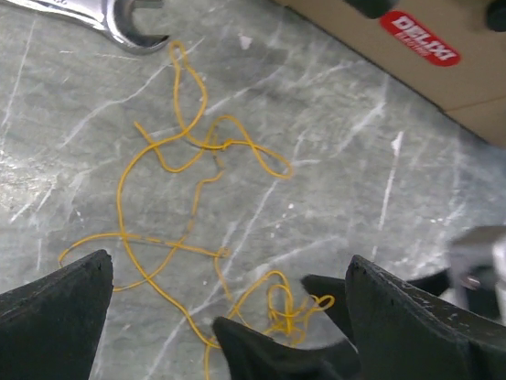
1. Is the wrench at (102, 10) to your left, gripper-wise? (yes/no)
Yes.
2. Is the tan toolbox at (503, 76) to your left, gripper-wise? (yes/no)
No.
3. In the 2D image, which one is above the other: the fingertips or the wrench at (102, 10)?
The wrench at (102, 10).
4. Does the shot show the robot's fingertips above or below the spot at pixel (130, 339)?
Above.
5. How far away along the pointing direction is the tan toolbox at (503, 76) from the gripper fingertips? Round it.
Around 8 inches.
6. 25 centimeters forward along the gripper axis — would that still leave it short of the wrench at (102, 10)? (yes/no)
No.
